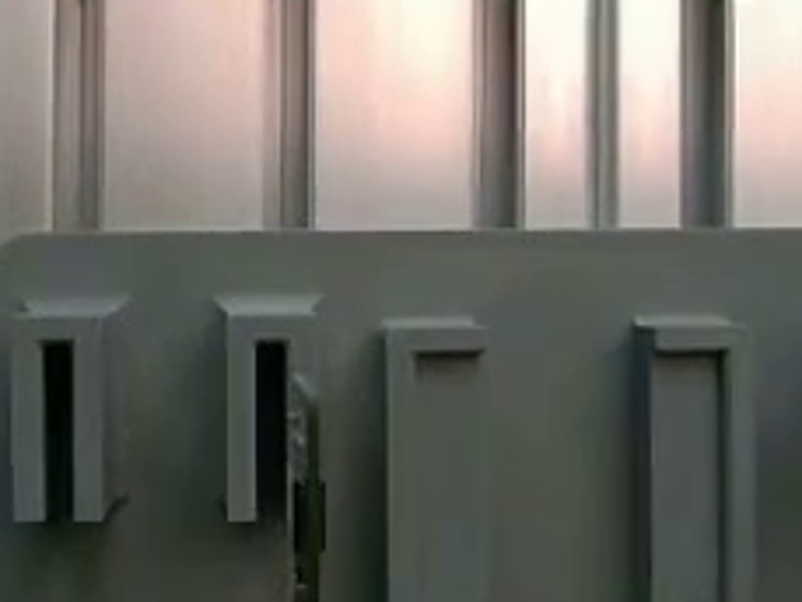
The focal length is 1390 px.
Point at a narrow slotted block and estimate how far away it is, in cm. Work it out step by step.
Location: (436, 355)
Edges: (385, 487), (483, 485)
Size in pixels = sqrt((483 - 385)^2 + (487 - 485)^2) = 98 px
Actual size: about 1.8 cm
Distance from the camera = focal length * actual size / size in pixels = 1390 * 1.8 / 98 = 25.5 cm
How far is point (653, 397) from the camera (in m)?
0.248
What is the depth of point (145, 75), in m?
0.263
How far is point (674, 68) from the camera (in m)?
0.263
